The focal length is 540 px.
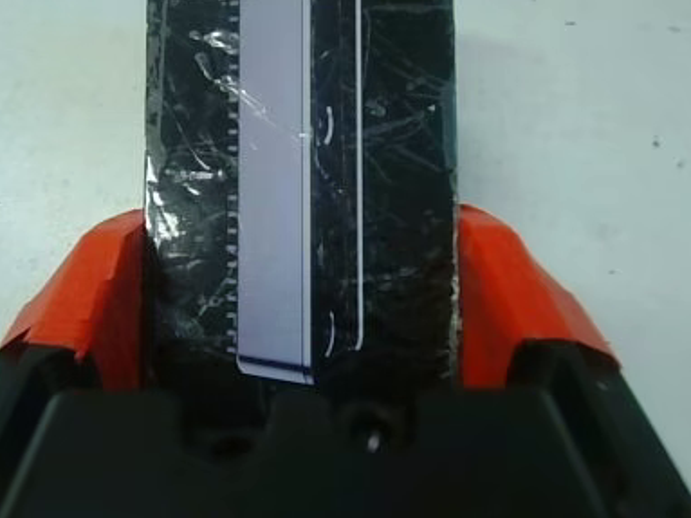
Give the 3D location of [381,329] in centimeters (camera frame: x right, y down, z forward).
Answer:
(0.7, 1.3, 10.4)

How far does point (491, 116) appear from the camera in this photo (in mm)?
159

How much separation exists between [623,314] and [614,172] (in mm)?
43

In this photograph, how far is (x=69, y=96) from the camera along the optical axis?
141 mm

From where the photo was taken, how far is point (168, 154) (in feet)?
0.36

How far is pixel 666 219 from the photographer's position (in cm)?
15.3

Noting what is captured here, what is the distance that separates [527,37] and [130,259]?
142 mm

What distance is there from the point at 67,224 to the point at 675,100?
0.590 ft

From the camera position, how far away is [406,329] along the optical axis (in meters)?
0.10

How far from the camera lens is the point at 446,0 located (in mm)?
113

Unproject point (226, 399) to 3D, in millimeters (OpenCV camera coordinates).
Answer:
(-23, 27, 102)

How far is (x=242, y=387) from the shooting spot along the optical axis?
0.335 feet

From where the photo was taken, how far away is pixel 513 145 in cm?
15.5

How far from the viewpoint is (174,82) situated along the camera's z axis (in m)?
0.11

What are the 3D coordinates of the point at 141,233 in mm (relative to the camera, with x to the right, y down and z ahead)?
(-42, -5, 108)

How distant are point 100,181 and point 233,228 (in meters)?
0.05

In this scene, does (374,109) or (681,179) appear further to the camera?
(681,179)

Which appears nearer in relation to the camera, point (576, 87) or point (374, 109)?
point (374, 109)

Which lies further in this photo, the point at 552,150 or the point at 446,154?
the point at 552,150

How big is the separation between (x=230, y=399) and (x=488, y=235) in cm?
5.9

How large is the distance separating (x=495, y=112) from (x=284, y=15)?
0.240 ft
